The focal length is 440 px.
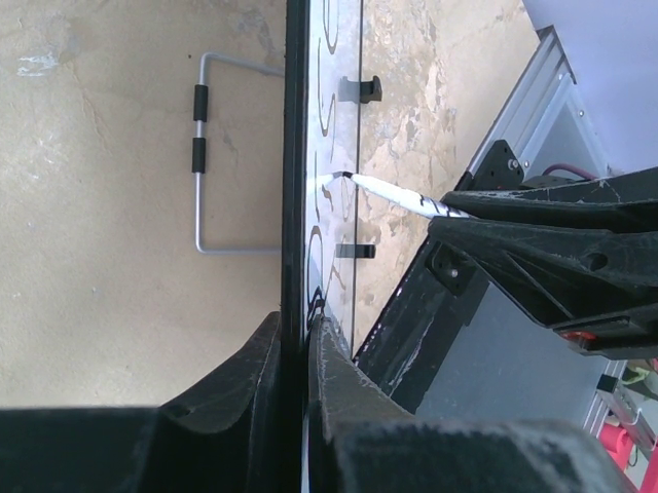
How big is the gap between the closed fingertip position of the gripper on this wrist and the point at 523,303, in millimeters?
134

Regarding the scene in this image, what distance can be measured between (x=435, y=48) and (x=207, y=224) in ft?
1.063

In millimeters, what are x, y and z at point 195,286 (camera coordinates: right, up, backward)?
(-104, -31, -344)

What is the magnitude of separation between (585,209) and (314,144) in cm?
12.9

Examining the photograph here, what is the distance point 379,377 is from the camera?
1.517 ft

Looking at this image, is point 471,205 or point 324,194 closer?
point 324,194

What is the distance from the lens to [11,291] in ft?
0.897

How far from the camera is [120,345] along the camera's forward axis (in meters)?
0.313

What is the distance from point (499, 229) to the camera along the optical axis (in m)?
0.205

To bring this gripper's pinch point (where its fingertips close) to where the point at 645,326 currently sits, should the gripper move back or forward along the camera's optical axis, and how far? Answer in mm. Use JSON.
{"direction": "forward", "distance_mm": 31}

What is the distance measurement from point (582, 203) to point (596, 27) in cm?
54.3

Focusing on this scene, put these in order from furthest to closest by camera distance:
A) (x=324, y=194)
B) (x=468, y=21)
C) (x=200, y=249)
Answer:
(x=468, y=21)
(x=200, y=249)
(x=324, y=194)

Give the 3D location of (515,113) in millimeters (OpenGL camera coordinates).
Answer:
(244, 174, -580)

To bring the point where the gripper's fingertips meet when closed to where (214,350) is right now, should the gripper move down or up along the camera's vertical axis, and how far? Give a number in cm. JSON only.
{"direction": "down", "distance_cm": 5.9}

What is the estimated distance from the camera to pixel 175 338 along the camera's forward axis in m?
0.337

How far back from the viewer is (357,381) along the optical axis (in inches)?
3.48

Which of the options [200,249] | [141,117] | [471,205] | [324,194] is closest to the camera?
[324,194]

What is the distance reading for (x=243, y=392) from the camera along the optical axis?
8.2cm

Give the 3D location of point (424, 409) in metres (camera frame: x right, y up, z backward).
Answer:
(0.109, -0.187, -0.505)

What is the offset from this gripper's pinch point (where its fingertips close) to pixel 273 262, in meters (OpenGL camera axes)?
(-0.038, 0.012, -0.235)

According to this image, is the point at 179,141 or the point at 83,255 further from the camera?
the point at 179,141

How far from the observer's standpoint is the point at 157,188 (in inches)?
12.68

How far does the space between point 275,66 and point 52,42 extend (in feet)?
0.534

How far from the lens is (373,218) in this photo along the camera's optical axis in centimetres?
44.9

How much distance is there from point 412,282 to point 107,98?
1.105 ft

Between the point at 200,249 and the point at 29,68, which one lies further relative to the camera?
the point at 200,249

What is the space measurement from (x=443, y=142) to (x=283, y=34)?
0.728ft
